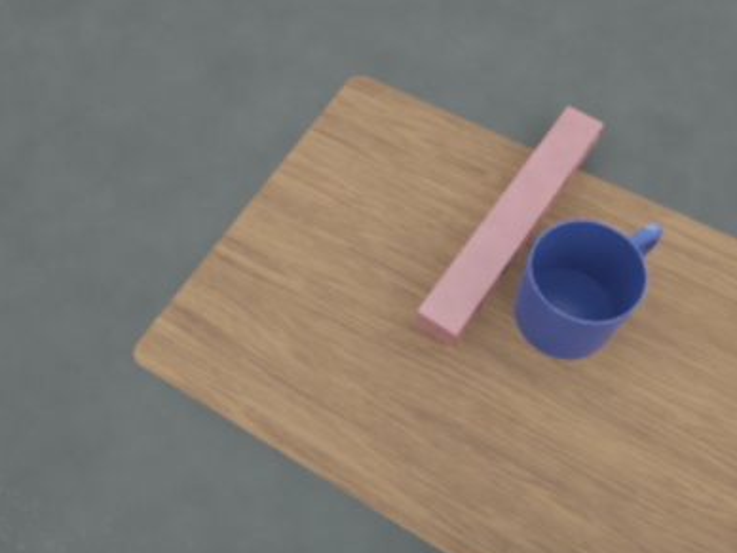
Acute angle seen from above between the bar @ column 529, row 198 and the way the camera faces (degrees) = 40
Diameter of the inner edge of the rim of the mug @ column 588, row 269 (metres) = 0.068
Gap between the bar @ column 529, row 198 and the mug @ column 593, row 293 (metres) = 0.014
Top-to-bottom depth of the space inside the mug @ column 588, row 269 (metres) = 0.061
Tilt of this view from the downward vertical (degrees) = 27
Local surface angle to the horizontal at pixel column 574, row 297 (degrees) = 0
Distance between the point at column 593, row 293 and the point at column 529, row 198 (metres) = 0.080
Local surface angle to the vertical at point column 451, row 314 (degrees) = 90
